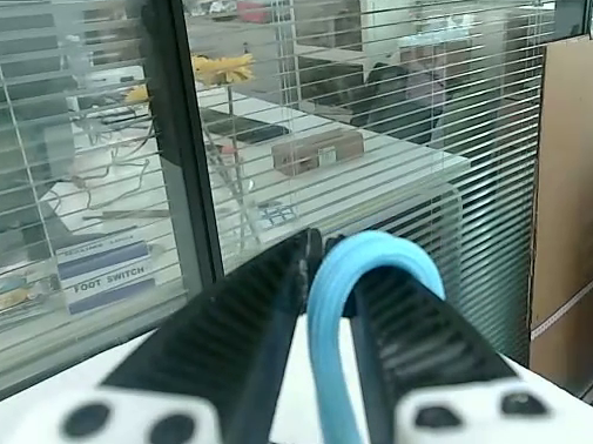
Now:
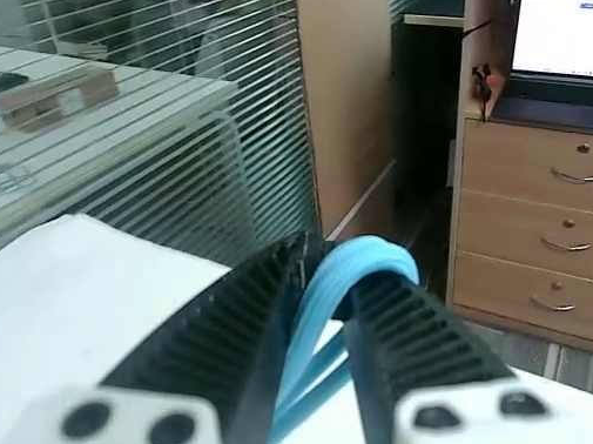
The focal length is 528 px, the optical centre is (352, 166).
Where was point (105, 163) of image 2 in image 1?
[352, 216]
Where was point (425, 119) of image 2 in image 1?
out of view
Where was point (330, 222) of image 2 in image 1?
[540, 314]
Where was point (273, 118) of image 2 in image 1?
[498, 198]
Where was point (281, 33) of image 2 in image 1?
[520, 118]
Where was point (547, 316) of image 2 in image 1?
out of view
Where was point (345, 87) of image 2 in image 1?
[576, 177]
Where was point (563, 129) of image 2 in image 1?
out of view
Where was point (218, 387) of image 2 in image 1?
on the gripper
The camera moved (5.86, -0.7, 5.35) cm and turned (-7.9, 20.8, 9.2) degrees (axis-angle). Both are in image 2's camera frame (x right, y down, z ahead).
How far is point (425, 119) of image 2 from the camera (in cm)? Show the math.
Match in image 1: out of view, so can't triangulate
Depth by eye ≈ 211.3 cm
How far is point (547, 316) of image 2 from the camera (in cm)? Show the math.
Match in image 1: out of view, so can't triangulate
Depth by eye ≈ 147.4 cm
